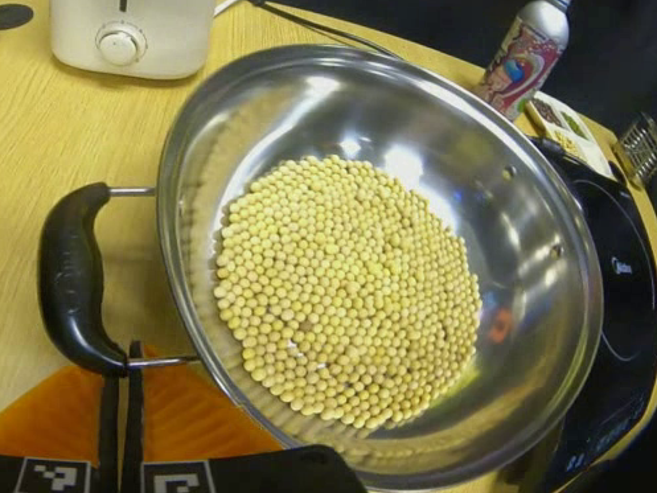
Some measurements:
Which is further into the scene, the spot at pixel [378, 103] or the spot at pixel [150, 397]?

The spot at pixel [378, 103]

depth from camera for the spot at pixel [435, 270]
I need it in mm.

Roughly 266mm

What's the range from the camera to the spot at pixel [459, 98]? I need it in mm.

Roughly 278mm

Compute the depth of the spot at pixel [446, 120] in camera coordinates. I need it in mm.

Roughly 285mm

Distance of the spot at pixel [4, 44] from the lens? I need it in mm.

Roughly 217mm

